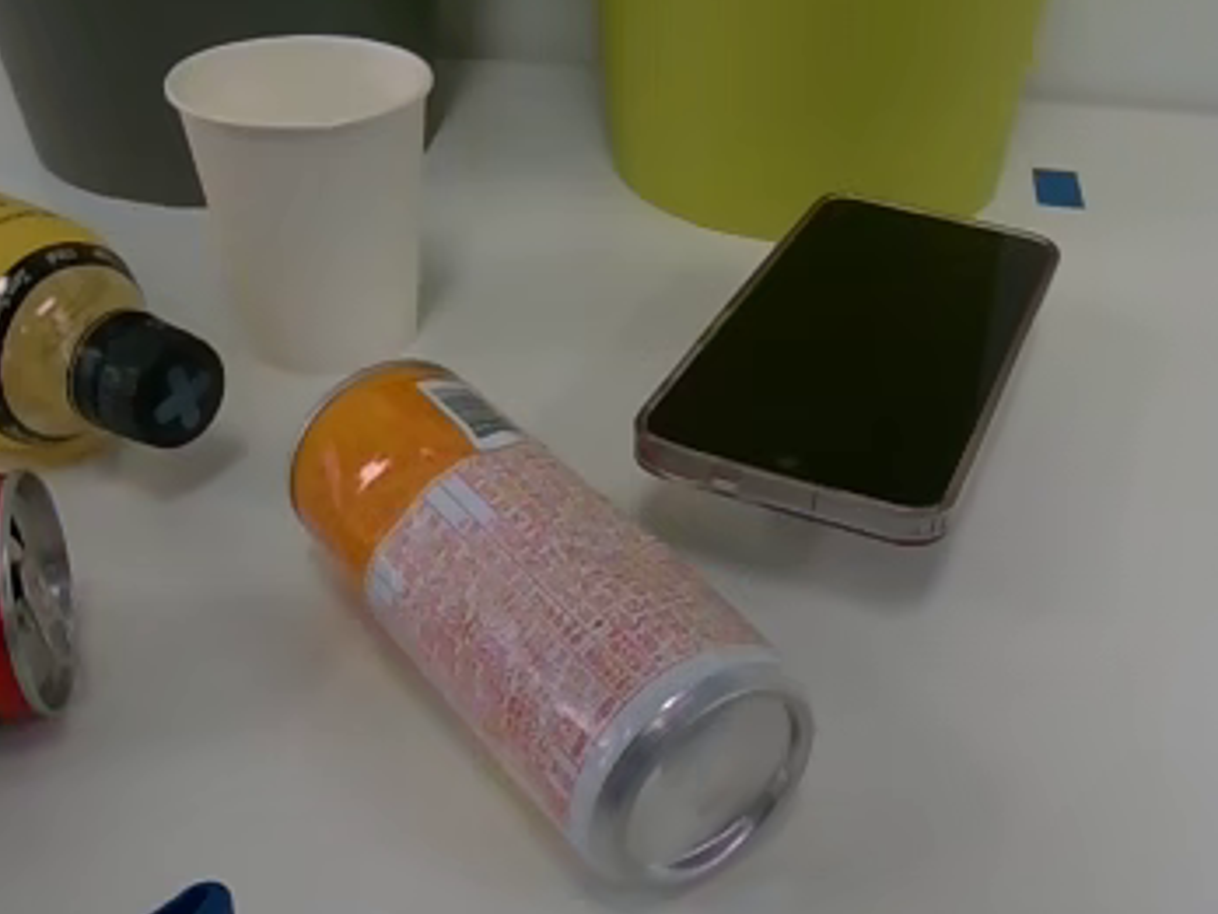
Teleop here, how wide is the white cup so I can set the jaws? In inches, please.
Answer:
2.3in
The orange-and-pink can at column 603, row 674 width? In inches, please.
Answer:
2.0in
Could you estimate how far the white cup is from the camera? In inches, please.
Answer:
14.5in
The white cup at column 313, row 176 to the orange-and-pink can at column 603, row 674, how far? In inches, please.
Answer:
7.5in
Determine the length of the white cup. In inches, please.
Answer:
3.9in
